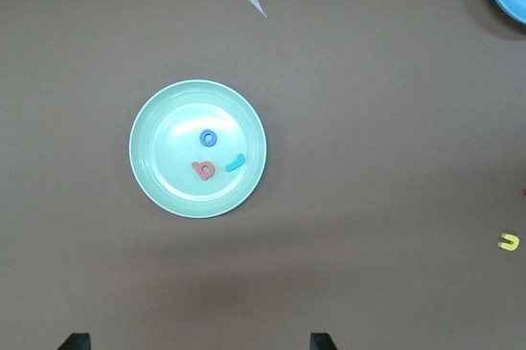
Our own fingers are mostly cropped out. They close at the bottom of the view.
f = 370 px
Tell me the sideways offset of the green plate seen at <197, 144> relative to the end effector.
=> Close to 3.1 cm to the left.
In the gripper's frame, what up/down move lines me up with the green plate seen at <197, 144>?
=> It's 11.1 cm up in the gripper's frame.
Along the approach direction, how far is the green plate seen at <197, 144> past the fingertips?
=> 39.7 cm ahead.
